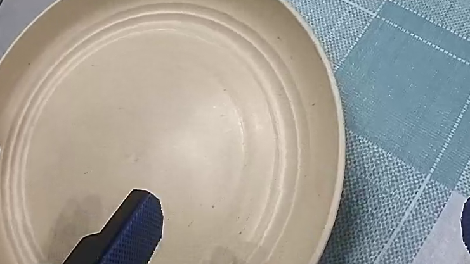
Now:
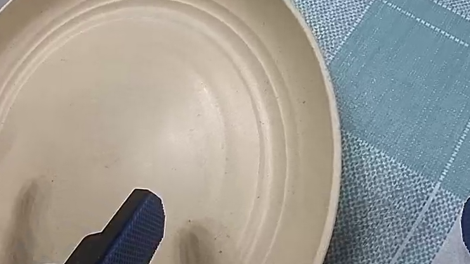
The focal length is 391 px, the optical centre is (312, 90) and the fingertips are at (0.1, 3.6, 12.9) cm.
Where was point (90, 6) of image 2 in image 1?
[118, 20]
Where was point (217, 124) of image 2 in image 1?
[234, 124]
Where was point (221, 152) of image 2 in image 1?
[237, 149]
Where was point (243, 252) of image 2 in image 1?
[259, 234]
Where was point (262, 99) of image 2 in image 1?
[276, 102]
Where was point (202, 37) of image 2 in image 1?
[221, 48]
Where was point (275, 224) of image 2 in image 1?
[287, 211]
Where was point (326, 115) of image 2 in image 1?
[333, 116]
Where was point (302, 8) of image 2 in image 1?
[312, 24]
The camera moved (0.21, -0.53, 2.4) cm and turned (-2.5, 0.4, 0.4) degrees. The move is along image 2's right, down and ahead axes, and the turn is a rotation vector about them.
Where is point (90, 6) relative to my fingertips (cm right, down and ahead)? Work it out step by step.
Same point in image 1: (118, 20)
Lens distortion: too large to triangulate
Estimated depth ≈ 16.6 cm
Right of the camera ≈ -10.9 cm
Down from the camera ≈ -4.1 cm
Offset = (right, down, depth) - fingertips = (-10.9, -4.1, 16.6) - (0.1, 3.6, 12.9) = (-11.0, -7.7, 3.7) cm
Between the fingers? no
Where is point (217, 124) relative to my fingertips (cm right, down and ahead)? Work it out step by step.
Same point in image 1: (234, 124)
Lens distortion: small
Without the rotation = (234, 124) rotated by (2.5, -0.4, -0.4) degrees = (232, 107)
Parallax in y = 107 - 124 = -17 px
Pixels from centre = 107 - 90 = 17 px
Depth = (focal length * move down - pixels from centre * move ahead) / parallax = (391 * (-0.53) - 17 * 2.4) / (-17) = (-207.23 - 40.8) / (-17) = -248.03 / (-17) = 14.6 cm
Right of the camera = (x - centre x) * depth / focal length = (217 - 312) * 14.6 / 391 = -3.5 cm
Down from the camera = (y - centre y) * depth / focal length = (124 - 90) * 14.6 / 391 = 1.3 cm
Offset = (right, down, depth) - fingertips = (-3.5, 1.3, 14.6) - (0.1, 3.6, 12.9) = (-3.6, -2.3, 1.7) cm
Between the fingers? no
